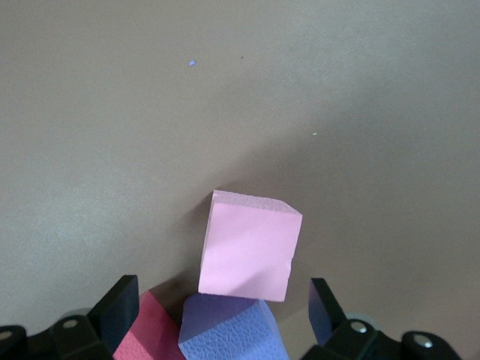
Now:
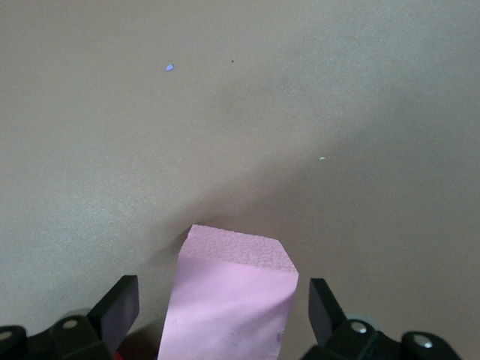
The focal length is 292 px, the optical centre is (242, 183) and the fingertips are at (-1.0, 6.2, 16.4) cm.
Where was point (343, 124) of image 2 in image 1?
[331, 106]
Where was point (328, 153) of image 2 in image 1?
[319, 129]
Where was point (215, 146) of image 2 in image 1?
[230, 126]
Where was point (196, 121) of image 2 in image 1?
[214, 106]
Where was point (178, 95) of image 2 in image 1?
[199, 86]
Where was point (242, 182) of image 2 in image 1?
[252, 154]
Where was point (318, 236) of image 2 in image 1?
[314, 196]
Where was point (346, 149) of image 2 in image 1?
[333, 126]
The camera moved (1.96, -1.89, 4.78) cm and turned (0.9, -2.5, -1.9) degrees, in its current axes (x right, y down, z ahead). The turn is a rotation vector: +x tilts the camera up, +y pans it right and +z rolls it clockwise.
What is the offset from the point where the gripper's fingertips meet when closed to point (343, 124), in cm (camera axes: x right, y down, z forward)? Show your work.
Match in image 1: (331, 106)
Lens distortion: small
Corrected for the turn = (331, 106) rotated by (-0.9, 2.5, 1.9) degrees = (347, 113)
Shift in y = 113 - 124 = -11 px
Pixels from centre = 113 - 183 = -70 px
Depth = (focal length * move down - pixels from centre * move ahead) / shift = (292 * (-1.89) - (-70) * 4.78) / (-11) = (-551.88 - (-334.6)) / (-11) = -217.28 / (-11) = 19.8 cm
Right of the camera = (x - centre x) * depth / focal length = (343 - 242) * 19.8 / 292 = 6.8 cm
Down from the camera = (y - centre y) * depth / focal length = (124 - 183) * 19.8 / 292 = -4.0 cm
Offset = (right, down, depth) - fingertips = (6.8, -4.0, 19.8) - (-1.0, 6.2, 16.4) = (7.8, -10.2, 3.4) cm
If I closed now, would that point be between the fingertips? no
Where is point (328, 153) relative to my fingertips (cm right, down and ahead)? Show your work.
Match in image 1: (319, 129)
Lens distortion: small
Corrected for the turn = (319, 129) rotated by (-0.9, 2.5, 1.9) degrees = (334, 136)
Shift in y = 136 - 153 = -17 px
Pixels from centre = 136 - 183 = -47 px
Depth = (focal length * move down - pixels from centre * move ahead) / shift = (292 * (-1.89) - (-47) * 4.78) / (-17) = (-551.88 - (-224.66)) / (-17) = -327.22 / (-17) = 19.2 cm
Right of the camera = (x - centre x) * depth / focal length = (328 - 242) * 19.2 / 292 = 5.7 cm
Down from the camera = (y - centre y) * depth / focal length = (153 - 183) * 19.2 / 292 = -2.0 cm
Offset = (right, down, depth) - fingertips = (5.7, -2.0, 19.2) - (-1.0, 6.2, 16.4) = (6.7, -8.2, 2.8) cm
If I closed now, would that point be between the fingertips? no
